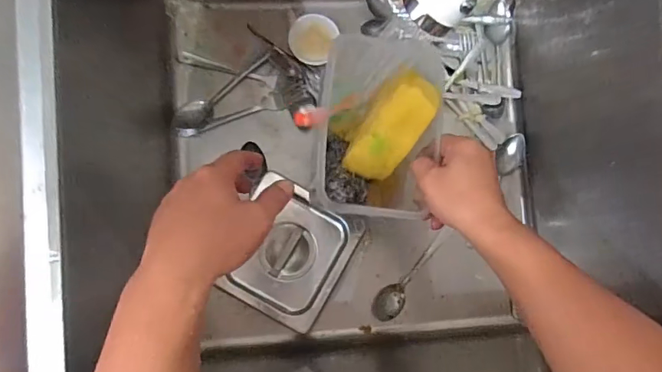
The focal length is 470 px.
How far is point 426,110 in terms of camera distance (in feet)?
1.466

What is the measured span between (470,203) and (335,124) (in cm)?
18.5

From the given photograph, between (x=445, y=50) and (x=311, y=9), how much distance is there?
20.5 cm

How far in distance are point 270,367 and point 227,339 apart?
2.96 inches

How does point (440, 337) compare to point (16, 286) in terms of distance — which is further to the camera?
point (440, 337)

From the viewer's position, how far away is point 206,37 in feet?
2.271

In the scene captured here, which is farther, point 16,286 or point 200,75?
point 200,75

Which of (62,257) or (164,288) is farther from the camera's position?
(62,257)

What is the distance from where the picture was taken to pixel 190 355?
304 millimetres

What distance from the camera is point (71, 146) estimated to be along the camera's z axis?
19.99 inches

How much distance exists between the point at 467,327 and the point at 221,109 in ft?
1.533

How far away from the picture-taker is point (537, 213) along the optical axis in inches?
25.43

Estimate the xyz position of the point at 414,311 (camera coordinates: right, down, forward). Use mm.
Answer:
(186, 277, 1002)

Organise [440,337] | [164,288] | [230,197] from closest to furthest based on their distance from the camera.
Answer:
[164,288]
[230,197]
[440,337]

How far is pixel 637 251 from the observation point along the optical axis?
437 mm

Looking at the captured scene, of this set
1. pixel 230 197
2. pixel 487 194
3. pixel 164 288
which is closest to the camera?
pixel 164 288

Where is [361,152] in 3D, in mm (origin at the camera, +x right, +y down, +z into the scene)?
(31, -33, 468)

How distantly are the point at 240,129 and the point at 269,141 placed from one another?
0.044 m

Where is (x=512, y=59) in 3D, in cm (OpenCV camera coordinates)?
(26.8, -18.6, 68.7)

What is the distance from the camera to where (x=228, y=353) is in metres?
0.646

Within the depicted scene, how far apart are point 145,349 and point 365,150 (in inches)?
10.68

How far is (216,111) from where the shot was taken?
681 millimetres

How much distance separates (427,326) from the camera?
64.6 cm
